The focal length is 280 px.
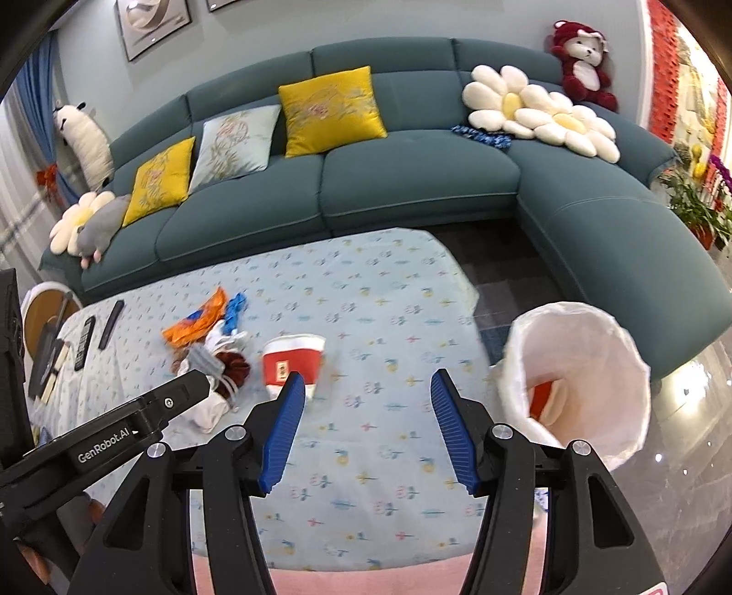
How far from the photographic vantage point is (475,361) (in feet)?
1.14

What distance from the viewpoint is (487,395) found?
0.31 m

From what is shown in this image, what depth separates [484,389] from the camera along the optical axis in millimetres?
320

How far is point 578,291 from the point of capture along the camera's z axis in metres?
0.57

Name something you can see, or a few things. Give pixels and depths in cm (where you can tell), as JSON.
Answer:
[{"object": "white-lined bin", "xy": [581, 380], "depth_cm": 38.6}, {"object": "teal corner sofa", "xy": [412, 183], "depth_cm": 83.2}, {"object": "orange wrapper", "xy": [199, 324], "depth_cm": 43.9}, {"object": "red paper cup", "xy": [293, 362], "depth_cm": 34.5}, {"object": "potted plant", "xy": [696, 206]}]

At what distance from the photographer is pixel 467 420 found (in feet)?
0.29

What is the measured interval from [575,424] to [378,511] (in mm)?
394

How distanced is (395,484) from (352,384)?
138 mm

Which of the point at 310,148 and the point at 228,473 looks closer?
the point at 228,473

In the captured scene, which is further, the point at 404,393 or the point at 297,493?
the point at 404,393

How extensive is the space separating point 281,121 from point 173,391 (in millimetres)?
1331

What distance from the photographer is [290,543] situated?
0.23 m

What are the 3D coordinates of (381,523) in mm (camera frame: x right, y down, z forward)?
(15, 229, 238)

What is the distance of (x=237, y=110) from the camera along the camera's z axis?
1055mm

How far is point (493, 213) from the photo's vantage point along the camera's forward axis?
916mm

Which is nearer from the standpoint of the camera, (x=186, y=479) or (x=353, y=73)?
(x=186, y=479)

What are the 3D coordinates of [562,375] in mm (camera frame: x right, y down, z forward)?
(358, 126, 422)

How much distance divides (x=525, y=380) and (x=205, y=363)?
543 mm
